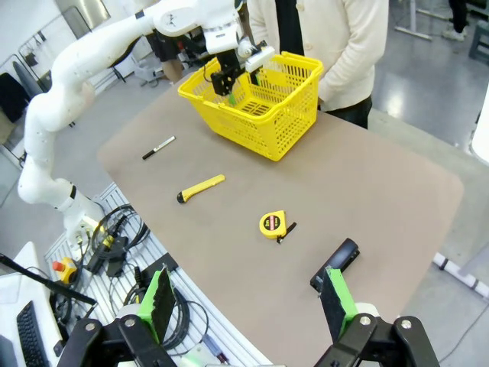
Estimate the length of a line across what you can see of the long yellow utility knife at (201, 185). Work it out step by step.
Real size ≈ 14.3 cm
Opposite edges: (177, 200), (222, 174)
Size in pixels = √((222 - 177)² + (200 - 174)²) = 52 px
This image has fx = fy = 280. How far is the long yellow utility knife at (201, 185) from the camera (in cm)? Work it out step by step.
Depth = focal length × real size / size in pixels = 280 × 14.3 / 52 = 77.0 cm
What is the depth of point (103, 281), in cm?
85.5
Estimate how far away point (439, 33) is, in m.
2.375
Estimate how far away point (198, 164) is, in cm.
82.3
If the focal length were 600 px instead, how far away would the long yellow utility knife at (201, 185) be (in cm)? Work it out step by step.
Depth = focal length × real size / size in pixels = 600 × 14.3 / 52 = 165.0 cm
